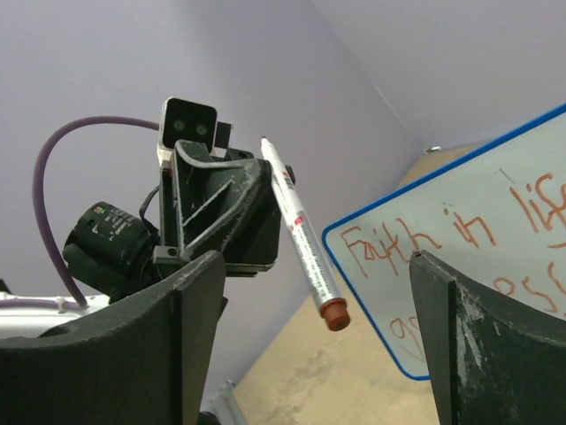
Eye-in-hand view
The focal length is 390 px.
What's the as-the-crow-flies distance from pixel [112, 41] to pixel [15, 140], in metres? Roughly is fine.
Roughly 0.24 metres.

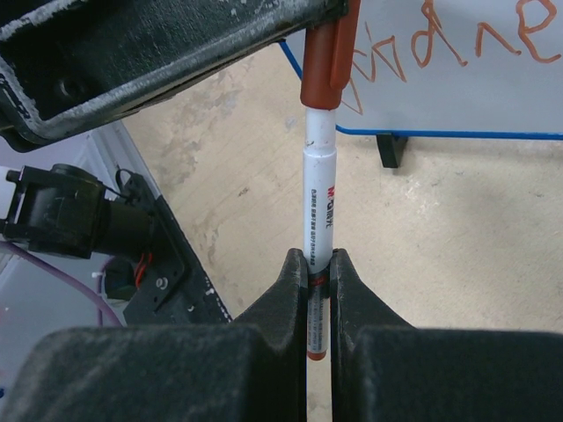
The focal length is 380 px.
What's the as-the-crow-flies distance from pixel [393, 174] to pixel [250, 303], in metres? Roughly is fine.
Roughly 0.18 metres.

